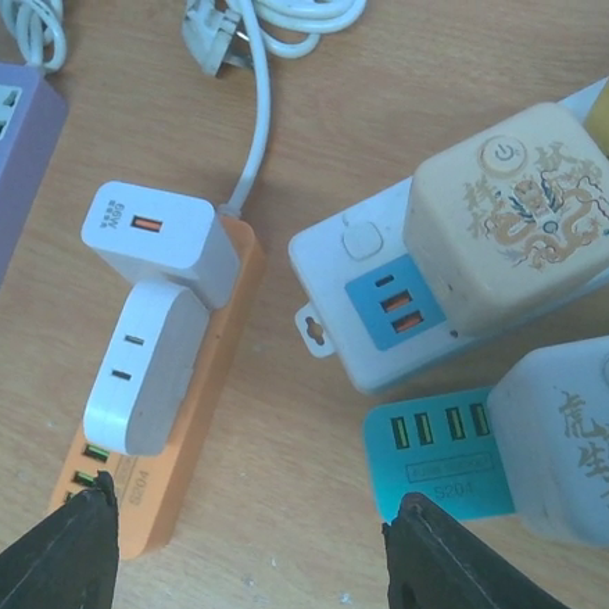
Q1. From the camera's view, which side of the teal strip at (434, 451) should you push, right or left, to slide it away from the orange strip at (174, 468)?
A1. left

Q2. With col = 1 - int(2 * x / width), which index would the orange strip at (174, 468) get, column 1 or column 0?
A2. column 1

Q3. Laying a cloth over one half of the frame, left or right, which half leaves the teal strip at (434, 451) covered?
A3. right

